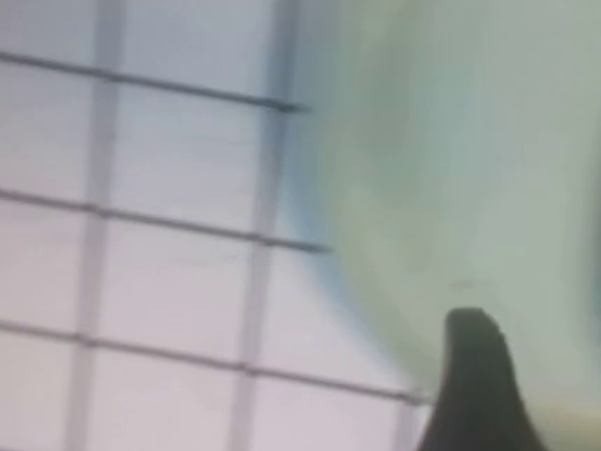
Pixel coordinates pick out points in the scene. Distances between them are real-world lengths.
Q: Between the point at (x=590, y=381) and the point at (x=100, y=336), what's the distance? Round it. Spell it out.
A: six inches
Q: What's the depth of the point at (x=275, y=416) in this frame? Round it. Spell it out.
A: ten inches
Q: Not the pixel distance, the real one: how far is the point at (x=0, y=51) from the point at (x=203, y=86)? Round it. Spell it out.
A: two inches
